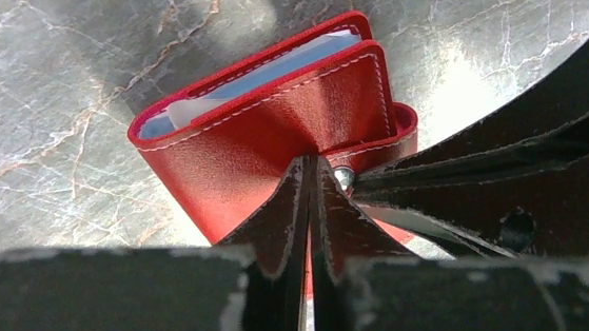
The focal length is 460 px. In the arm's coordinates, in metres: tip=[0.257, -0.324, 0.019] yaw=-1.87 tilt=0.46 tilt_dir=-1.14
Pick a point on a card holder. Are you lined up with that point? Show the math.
Card holder: at (319, 109)
Where the gripper would land: (294, 140)
Gap right in the picture: about 0.003 m
Gap up in the picture: about 0.022 m
Picture right, in the arm's axes = (cos(yaw), sin(yaw)) = (cos(-1.87), sin(-1.87)) = (-0.295, -0.956)
Picture up, in the arm's axes = (-sin(yaw), cos(yaw)) = (0.956, -0.295)
Move = gap right * picture right + gap up * picture up = 0.003 * (-0.295, -0.956) + 0.022 * (0.956, -0.295) = (0.020, -0.009) m
New position = tip + move = (0.257, -0.324) + (0.020, -0.009) = (0.277, -0.333) m
Length of the move = sqrt(0.020^2 + (-0.009)^2) = 0.022 m
Lined up (within 0.02 m)? 0.022 >= 0.02, so no
